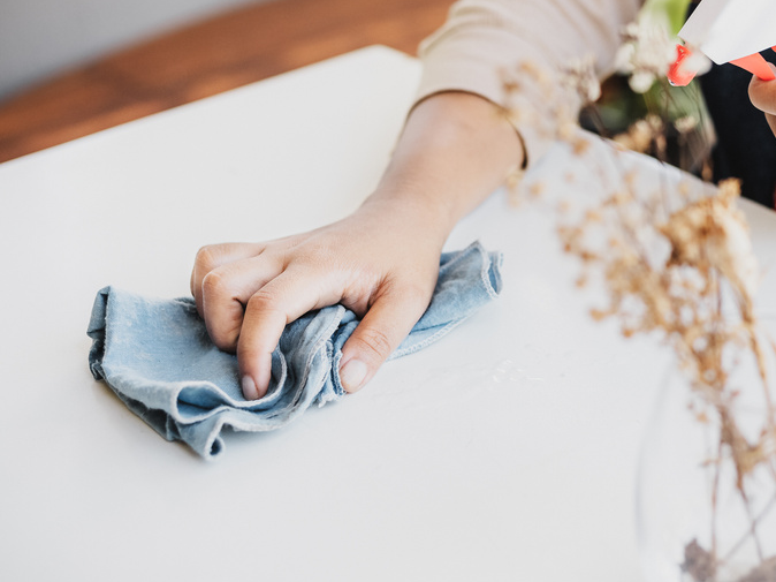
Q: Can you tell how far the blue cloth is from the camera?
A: It's about 66.9 centimetres away.
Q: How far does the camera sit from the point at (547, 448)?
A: I'd say 65.1 centimetres.
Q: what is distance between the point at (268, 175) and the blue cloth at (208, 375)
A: Looks like 27.8 centimetres.
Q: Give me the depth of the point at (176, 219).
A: 85.6 centimetres.
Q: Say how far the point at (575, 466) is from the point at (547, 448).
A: Just about 2.0 centimetres.
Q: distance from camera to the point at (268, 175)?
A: Somewhere near 91.4 centimetres.
